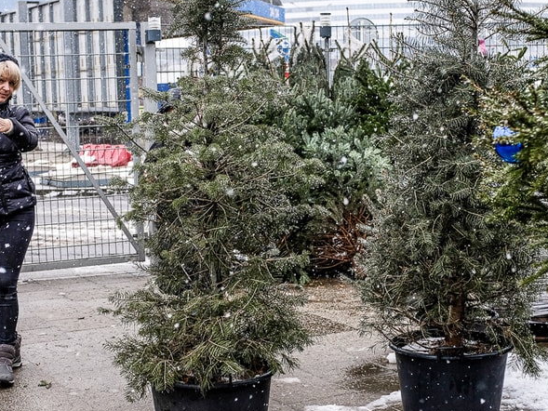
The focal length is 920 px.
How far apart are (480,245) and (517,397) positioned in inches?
51.6

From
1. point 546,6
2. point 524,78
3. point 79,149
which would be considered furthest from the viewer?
point 79,149

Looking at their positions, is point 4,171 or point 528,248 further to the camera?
point 4,171

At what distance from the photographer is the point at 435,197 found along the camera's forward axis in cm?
502

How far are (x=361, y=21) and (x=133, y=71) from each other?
6420mm

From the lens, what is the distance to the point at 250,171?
4781mm

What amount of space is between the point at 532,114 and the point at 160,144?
7.80 ft

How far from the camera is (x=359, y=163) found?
945 cm

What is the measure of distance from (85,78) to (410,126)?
577 centimetres

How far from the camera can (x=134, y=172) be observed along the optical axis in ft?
16.1

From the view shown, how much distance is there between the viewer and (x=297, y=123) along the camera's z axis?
9.90 metres

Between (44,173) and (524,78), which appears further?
(44,173)

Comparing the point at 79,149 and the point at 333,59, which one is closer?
the point at 79,149

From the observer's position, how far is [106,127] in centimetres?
492

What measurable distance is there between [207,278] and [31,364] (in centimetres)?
252

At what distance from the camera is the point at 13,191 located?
6.21m

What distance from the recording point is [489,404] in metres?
5.05

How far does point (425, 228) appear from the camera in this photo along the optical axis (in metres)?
4.97

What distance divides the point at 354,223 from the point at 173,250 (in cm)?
507

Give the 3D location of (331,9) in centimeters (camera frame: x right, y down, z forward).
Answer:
(109, -369, 1720)

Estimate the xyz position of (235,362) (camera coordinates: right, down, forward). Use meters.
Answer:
(-0.18, 0.76, 4.43)

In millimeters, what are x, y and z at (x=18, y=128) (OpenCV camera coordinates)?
(-1725, -519, 6254)

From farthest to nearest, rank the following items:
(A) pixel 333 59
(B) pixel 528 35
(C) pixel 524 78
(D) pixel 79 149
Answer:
(A) pixel 333 59 → (D) pixel 79 149 → (C) pixel 524 78 → (B) pixel 528 35
